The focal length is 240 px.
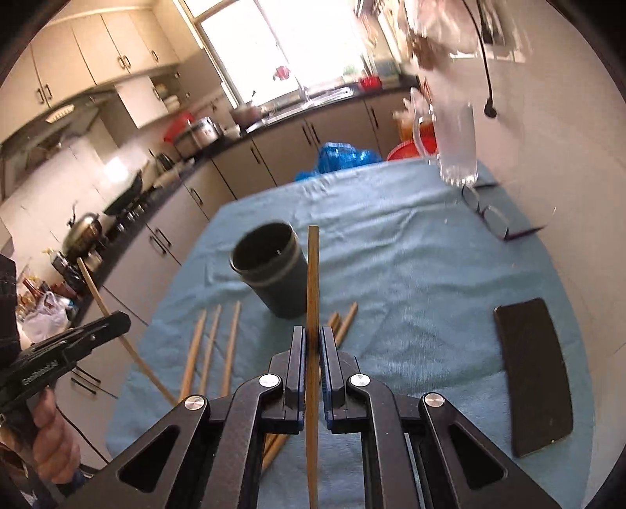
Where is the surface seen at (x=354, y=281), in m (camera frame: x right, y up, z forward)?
(0.061, -0.014, 0.314)

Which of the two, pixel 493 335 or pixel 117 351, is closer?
pixel 493 335

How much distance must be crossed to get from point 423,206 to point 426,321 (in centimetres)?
21.3

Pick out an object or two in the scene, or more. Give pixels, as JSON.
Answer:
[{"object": "flat black phone", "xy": [534, 376]}]

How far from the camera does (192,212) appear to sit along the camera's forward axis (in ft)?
4.26

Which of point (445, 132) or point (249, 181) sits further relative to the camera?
point (249, 181)

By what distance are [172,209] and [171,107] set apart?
1.11m

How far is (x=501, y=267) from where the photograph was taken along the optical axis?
0.762ft

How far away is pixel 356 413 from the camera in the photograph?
67 mm

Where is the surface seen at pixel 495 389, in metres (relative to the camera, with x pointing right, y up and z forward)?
(0.176, -0.112, 0.154)

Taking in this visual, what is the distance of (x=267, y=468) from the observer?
0.18 meters

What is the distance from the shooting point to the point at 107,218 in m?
1.09

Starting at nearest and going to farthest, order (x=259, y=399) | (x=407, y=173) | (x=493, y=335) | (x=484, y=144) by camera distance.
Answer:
(x=259, y=399), (x=493, y=335), (x=407, y=173), (x=484, y=144)

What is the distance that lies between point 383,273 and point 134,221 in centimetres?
127.5

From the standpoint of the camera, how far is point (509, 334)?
0.17 m

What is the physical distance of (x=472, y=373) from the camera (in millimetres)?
177

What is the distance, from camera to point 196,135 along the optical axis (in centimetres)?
132.9

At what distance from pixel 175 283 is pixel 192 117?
6.037 feet
